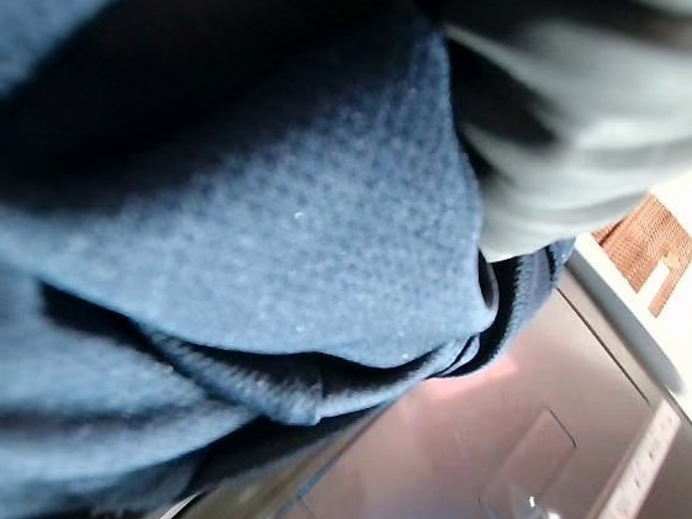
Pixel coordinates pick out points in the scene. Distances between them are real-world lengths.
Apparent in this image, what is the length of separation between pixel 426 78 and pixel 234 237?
36 millimetres

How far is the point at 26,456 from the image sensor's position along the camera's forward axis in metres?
0.055

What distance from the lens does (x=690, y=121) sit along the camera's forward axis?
6.3 cm

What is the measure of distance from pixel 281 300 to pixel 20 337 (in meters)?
0.034

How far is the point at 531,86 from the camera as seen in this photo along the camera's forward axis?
0.061 metres

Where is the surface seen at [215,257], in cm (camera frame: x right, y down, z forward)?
(-1.8, 0.0, 5.5)

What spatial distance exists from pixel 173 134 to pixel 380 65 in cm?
3.0

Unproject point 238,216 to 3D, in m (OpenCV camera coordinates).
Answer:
(-0.015, -0.006, 0.054)

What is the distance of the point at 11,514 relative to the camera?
0.062 meters

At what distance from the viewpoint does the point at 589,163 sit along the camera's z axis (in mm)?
65

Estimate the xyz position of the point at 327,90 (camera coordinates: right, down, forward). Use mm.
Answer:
(-2, -23, 55)

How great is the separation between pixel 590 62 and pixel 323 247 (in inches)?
1.83

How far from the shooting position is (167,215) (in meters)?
0.051

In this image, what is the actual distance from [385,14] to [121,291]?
0.052m

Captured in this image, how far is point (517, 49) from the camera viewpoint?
0.058 meters

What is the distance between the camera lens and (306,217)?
2.22 inches

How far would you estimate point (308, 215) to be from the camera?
0.185ft
